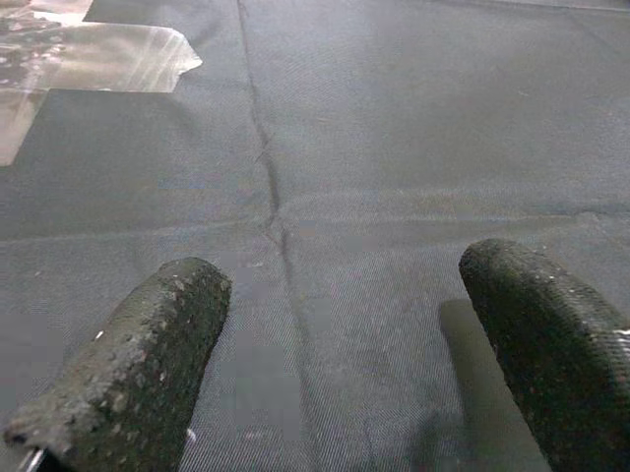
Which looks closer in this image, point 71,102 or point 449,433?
point 449,433

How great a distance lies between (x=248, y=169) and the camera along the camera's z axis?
0.148m

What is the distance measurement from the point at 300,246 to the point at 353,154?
0.173 feet

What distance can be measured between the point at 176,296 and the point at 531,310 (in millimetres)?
65

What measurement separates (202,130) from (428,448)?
0.133 metres

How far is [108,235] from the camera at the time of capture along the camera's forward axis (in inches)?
4.90

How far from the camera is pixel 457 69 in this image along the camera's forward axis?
21.2 cm

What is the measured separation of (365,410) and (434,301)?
0.125ft

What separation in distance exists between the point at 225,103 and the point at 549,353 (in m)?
0.150

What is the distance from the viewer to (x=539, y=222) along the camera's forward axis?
0.471 feet

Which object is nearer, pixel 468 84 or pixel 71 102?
pixel 71 102

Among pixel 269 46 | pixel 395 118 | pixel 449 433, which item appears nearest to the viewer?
pixel 449 433

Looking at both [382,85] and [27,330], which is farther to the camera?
[382,85]

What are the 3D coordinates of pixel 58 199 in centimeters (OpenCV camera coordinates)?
(-8.6, -1.0, 13.2)

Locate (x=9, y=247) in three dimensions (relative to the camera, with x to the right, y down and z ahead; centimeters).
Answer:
(-9.1, 0.5, 11.7)

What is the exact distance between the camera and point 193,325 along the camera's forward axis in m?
0.078

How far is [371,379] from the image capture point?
9.8 cm

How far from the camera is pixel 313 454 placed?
0.280 feet

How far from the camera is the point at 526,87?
0.207 meters

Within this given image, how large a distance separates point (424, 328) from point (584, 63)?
0.212 m

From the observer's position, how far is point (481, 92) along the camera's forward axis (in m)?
0.199

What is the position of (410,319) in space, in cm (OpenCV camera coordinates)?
(2.5, 2.5, 11.0)

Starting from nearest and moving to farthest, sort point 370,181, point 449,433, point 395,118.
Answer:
point 449,433 → point 370,181 → point 395,118
